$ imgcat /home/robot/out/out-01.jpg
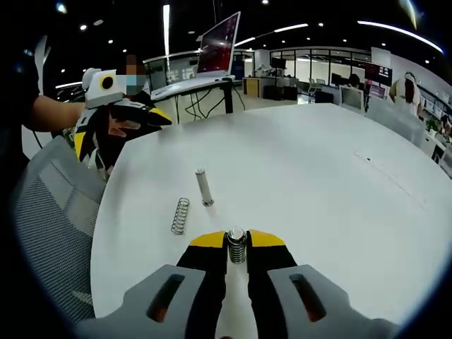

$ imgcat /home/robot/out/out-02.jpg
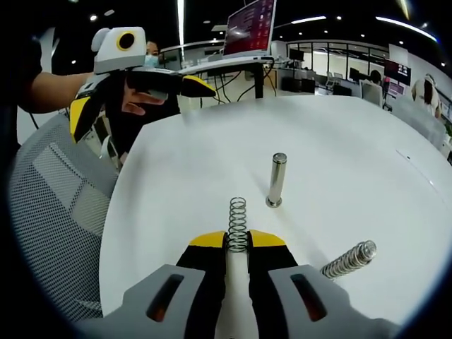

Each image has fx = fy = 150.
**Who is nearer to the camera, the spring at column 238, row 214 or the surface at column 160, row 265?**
The surface at column 160, row 265, it seems.

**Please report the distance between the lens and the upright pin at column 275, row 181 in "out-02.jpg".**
Its depth is about 4.9 in.

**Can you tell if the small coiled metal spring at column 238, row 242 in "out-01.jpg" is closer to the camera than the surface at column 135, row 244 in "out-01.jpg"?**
Yes

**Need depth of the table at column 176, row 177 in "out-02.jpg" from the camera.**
7.6 in or so.

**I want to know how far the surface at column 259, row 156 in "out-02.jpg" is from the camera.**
Its depth is about 8.4 in.

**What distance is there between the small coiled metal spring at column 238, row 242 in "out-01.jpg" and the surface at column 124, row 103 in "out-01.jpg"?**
It's about 11.3 in.

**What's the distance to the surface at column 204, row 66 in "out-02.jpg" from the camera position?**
It's roughly 11.2 in from the lens.

